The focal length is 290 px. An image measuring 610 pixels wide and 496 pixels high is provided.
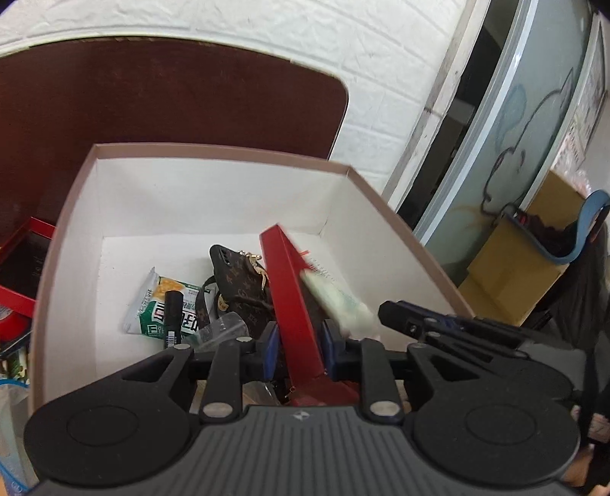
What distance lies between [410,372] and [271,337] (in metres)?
0.06

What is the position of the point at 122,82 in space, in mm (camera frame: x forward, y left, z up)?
(180, 159, 158)

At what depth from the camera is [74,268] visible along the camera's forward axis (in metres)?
0.15

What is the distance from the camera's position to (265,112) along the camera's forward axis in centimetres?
26.9

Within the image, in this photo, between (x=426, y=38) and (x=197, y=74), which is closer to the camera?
(x=197, y=74)

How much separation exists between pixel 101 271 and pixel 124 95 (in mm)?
175

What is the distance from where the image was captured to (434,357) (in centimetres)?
8.5

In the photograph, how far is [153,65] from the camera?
0.18 m

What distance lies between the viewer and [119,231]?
273mm

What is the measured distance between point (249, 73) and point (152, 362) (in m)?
0.26

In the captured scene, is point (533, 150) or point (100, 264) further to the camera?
point (533, 150)

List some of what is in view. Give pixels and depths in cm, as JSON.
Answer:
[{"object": "black marker", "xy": [172, 317], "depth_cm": 20.6}, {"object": "brown tabletop", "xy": [171, 95], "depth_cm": 21.3}, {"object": "brown monogram phone case", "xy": [236, 279], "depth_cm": 25.3}, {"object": "green-and-white snack sachet", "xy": [156, 301], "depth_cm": 21.9}, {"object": "flat red cardboard box lid", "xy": [291, 301], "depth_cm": 15.2}]

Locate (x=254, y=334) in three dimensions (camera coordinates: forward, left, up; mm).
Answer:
(212, 36, -58)

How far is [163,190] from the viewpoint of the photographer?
26.4cm

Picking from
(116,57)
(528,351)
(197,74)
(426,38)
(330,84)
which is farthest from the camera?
(426,38)

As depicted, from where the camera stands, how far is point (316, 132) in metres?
0.31

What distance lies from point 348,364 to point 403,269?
200 mm

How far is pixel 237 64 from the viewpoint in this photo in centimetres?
21.9
